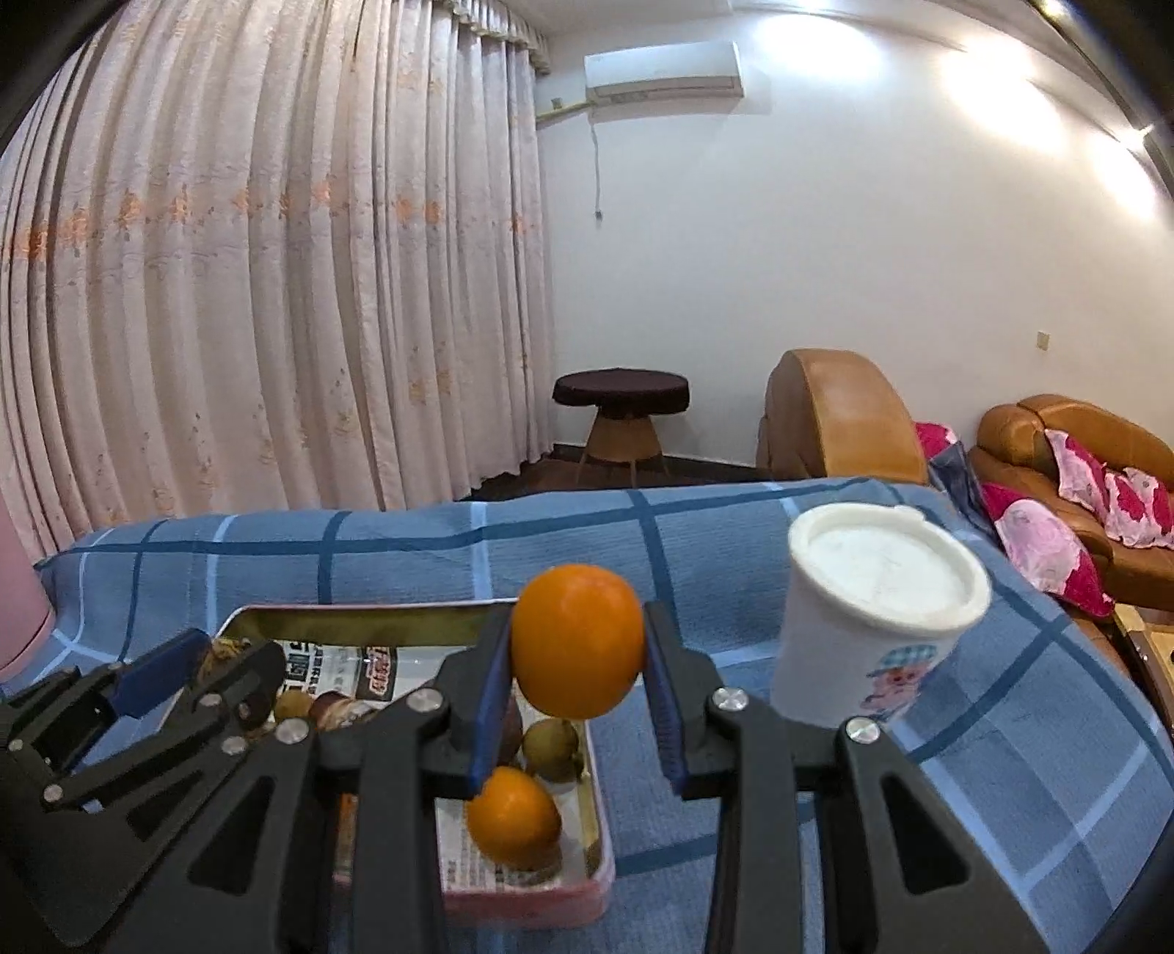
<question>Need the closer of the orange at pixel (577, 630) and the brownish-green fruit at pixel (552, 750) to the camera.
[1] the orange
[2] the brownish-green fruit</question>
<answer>1</answer>
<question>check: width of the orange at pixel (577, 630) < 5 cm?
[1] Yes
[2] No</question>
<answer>1</answer>
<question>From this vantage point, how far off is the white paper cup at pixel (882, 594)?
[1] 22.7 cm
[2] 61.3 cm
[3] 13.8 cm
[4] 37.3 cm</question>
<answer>3</answer>
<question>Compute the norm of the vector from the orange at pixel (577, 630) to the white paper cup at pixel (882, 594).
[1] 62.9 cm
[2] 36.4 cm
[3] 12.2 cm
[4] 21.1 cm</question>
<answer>3</answer>
